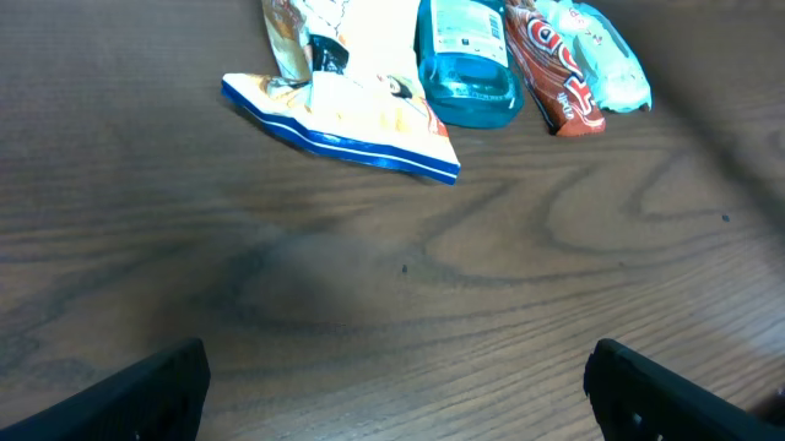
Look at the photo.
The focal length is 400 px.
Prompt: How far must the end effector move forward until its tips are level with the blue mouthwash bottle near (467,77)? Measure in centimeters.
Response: About 21.8 centimeters.

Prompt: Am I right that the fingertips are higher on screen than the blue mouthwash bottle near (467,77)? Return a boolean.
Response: False.

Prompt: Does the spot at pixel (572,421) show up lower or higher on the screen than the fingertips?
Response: In the picture, the spot at pixel (572,421) appears lower than the fingertips.

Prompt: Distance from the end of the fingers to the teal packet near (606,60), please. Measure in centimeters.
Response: approx 35.2 centimeters

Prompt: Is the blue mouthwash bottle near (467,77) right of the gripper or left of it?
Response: I'm going with right.

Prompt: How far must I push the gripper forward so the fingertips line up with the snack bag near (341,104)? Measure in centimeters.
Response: Something like 13.4 centimeters.

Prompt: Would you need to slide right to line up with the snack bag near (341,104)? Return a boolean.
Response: False

